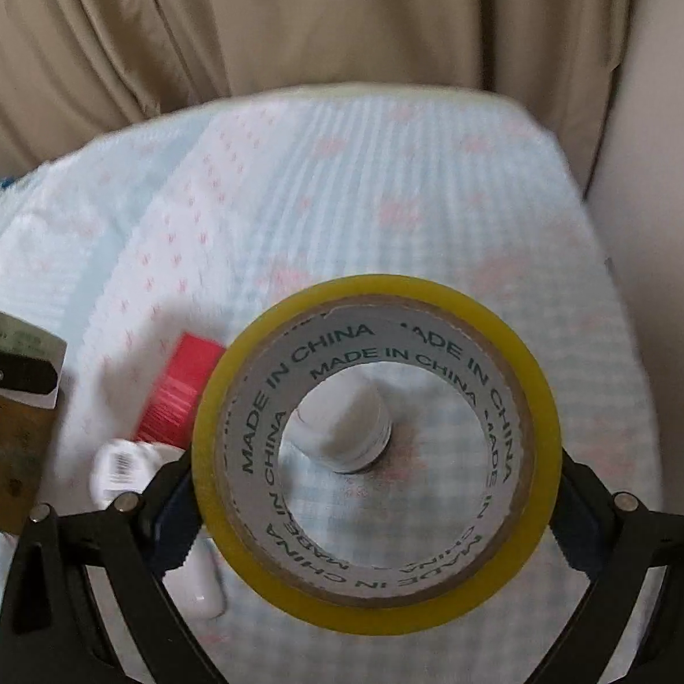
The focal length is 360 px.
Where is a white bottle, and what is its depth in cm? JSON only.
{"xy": [342, 424], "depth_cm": 16.7}
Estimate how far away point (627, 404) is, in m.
0.21
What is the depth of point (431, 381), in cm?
23.2
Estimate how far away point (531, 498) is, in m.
0.07
